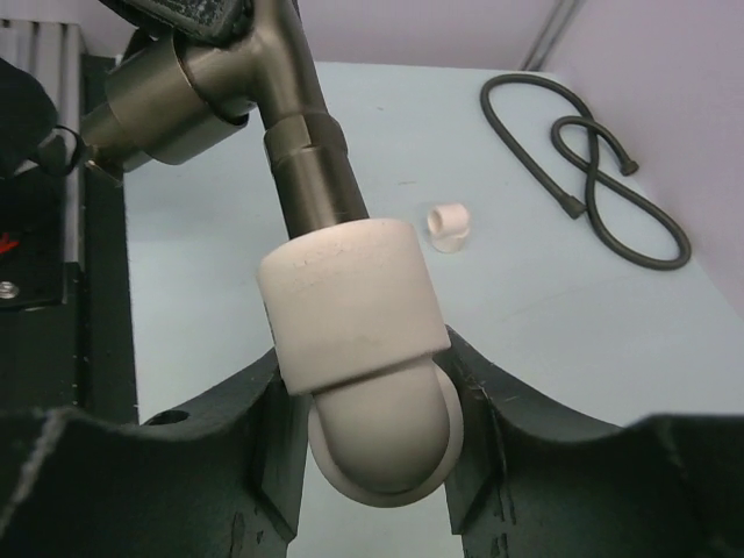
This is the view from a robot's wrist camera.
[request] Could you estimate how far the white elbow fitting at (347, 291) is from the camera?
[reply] The camera is 9.6 centimeters from the white elbow fitting at (347, 291).
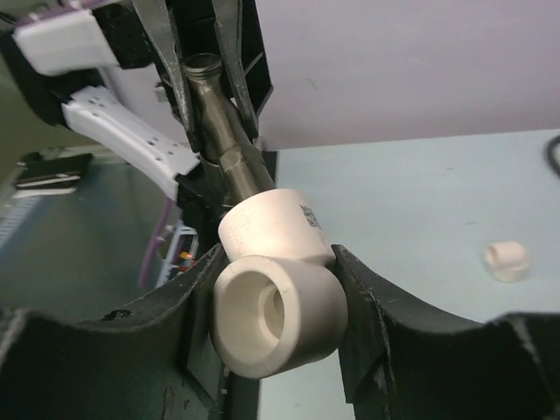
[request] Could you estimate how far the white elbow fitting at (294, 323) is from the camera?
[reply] The camera is 8.9 centimeters from the white elbow fitting at (294, 323).
